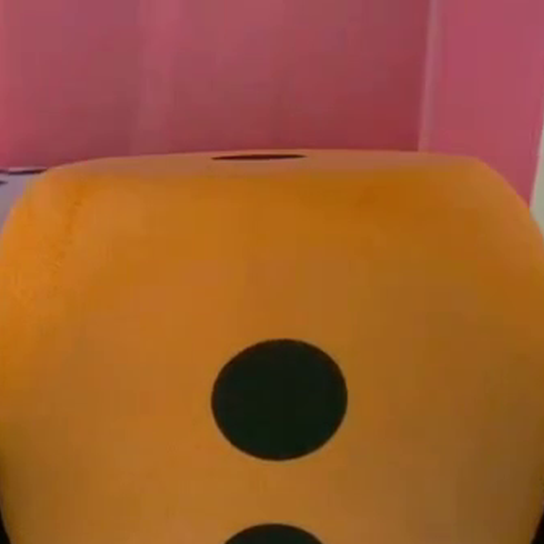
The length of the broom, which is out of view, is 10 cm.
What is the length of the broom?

The broom is 10 cm long.

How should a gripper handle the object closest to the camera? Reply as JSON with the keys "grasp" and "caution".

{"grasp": "close on two opposite sides, if the jaws open wide enough", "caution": "use gentle, even pressure, as the rounded edges may slip"}

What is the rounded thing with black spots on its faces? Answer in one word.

Die

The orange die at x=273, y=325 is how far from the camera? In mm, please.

63 mm

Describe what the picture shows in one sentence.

A large orange die with rounded edges and black spots stands close to the camera in front of a pink background.

